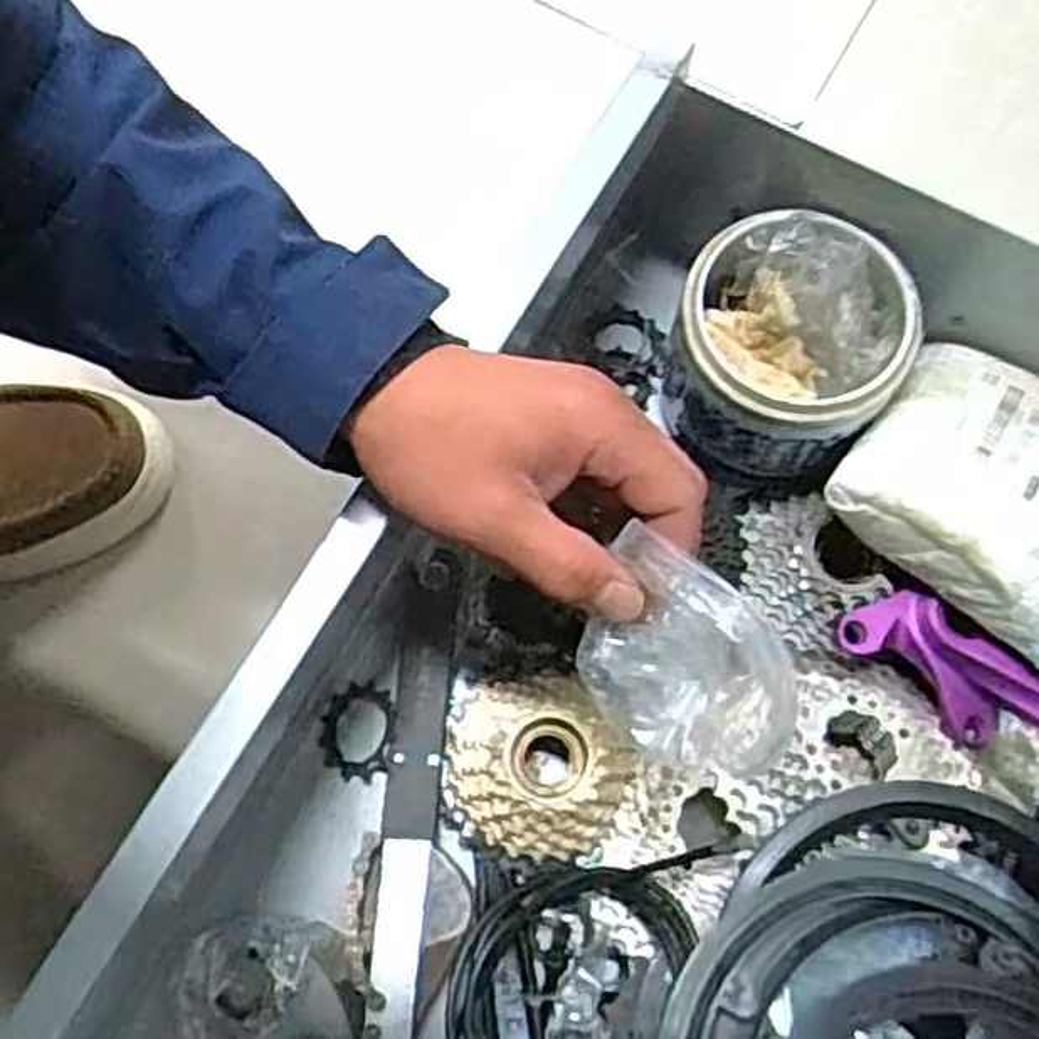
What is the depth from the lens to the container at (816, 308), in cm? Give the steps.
Edges: (791, 208), (791, 481)
True size across the line of sight: about 13.9 cm
Size in the image = 481 - 208 = 273 px
Focal length: about 1060 px
Depth = focal length * true size / size in the image = 1060 * 13.9 / 273 = 54.0 cm
